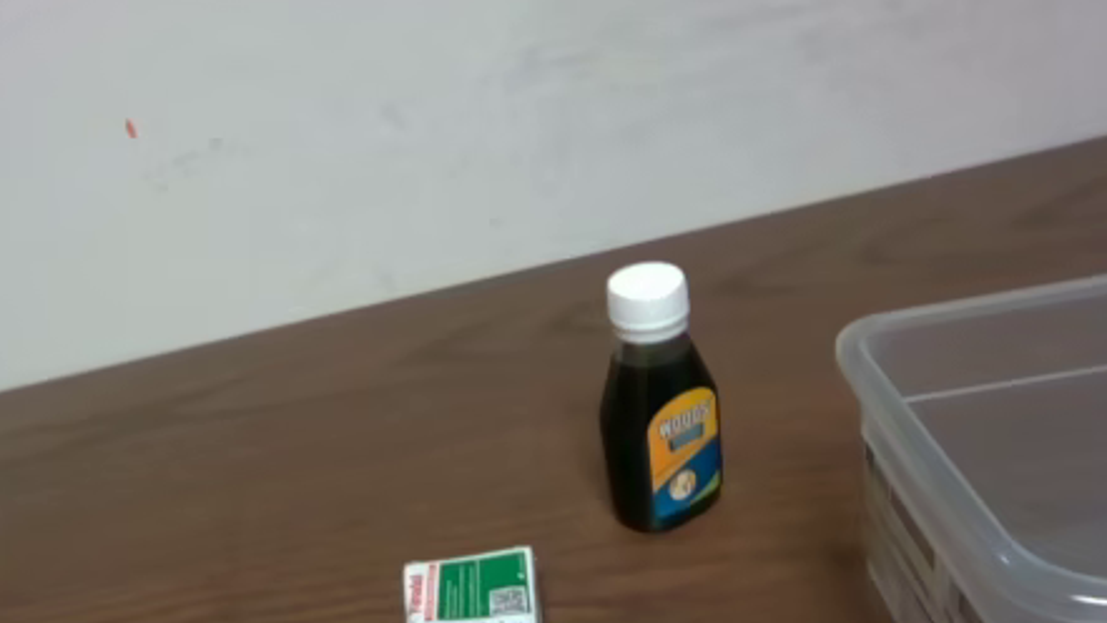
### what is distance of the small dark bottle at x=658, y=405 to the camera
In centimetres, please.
32

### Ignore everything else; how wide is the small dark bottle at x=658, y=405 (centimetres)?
4

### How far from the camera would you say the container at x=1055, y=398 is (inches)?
11

